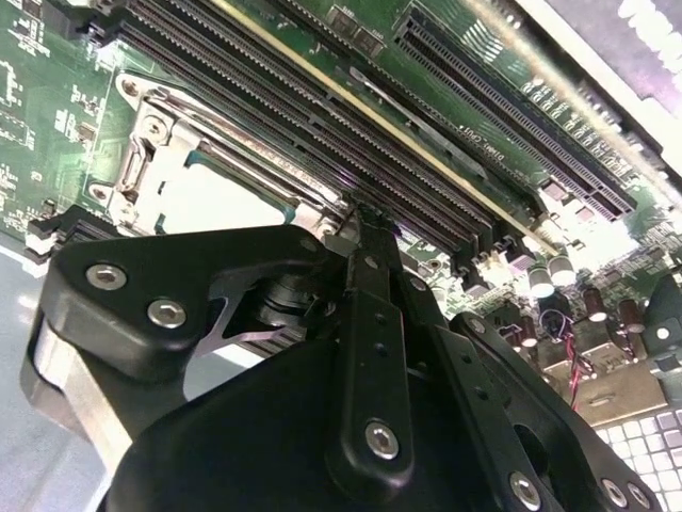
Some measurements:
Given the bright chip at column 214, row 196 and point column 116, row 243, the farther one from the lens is the bright chip at column 214, row 196.
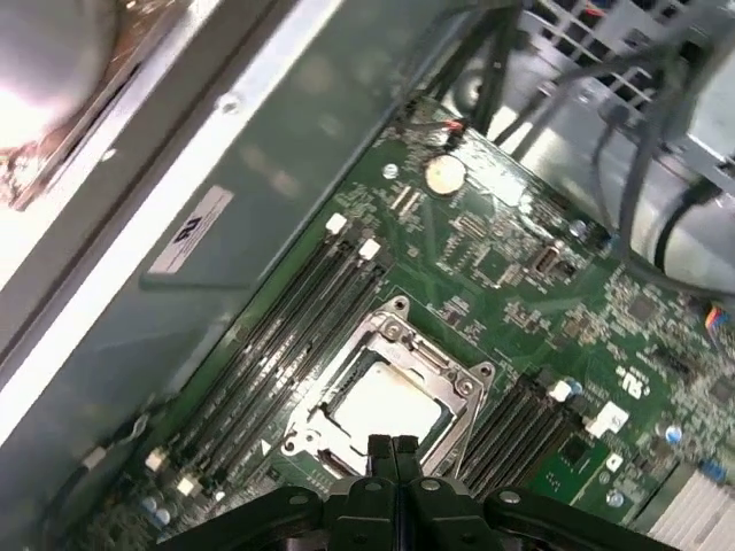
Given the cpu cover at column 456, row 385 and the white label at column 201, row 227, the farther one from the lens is the cpu cover.
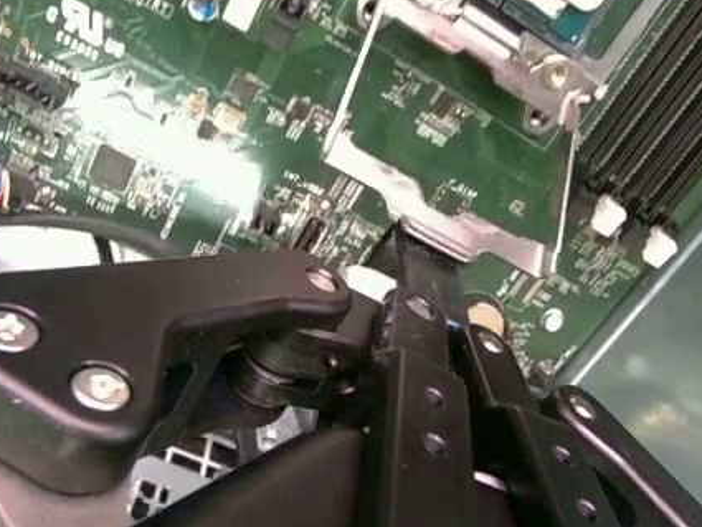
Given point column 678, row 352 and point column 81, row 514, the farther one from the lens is point column 678, row 352.
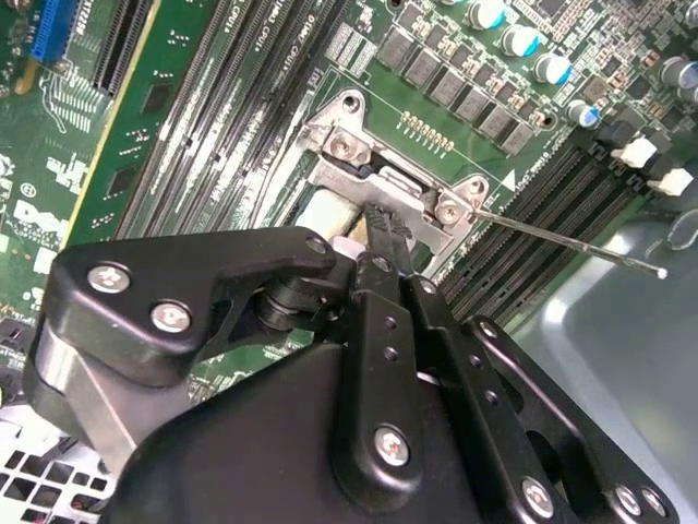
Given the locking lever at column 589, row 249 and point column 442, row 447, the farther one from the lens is the locking lever at column 589, row 249.
